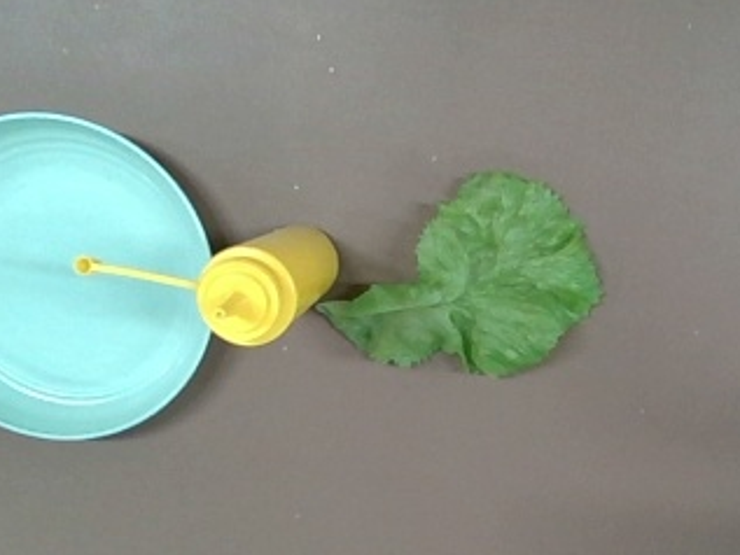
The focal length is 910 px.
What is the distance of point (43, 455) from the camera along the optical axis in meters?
0.62

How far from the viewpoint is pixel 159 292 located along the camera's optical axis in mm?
586

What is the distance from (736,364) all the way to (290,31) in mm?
341

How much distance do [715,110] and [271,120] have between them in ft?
0.88

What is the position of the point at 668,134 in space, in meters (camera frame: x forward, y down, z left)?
(0.533, -0.087, -0.180)

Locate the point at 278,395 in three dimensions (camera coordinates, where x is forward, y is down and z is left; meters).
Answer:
(0.591, 0.076, 0.057)

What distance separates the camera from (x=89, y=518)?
2.035 ft

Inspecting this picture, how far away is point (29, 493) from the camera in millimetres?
624

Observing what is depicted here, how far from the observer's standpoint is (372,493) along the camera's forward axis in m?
0.59

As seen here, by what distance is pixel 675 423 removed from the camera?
21.79 inches

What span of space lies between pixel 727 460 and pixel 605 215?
17.8 centimetres

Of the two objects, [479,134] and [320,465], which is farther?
[320,465]

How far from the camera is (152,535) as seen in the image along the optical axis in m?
0.62

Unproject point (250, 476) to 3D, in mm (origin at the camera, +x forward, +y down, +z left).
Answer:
(601, 131, 77)

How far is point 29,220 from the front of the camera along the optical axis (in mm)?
593

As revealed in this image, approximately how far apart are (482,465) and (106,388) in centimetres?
24.4

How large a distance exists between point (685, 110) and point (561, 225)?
0.10 meters

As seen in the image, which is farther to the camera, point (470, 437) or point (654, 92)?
point (470, 437)

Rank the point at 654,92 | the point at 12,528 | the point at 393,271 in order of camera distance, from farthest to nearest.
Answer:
the point at 12,528, the point at 393,271, the point at 654,92

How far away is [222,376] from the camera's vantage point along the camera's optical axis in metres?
0.59

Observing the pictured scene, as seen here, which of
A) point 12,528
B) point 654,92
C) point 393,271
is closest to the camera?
point 654,92

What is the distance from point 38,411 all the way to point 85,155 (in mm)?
165
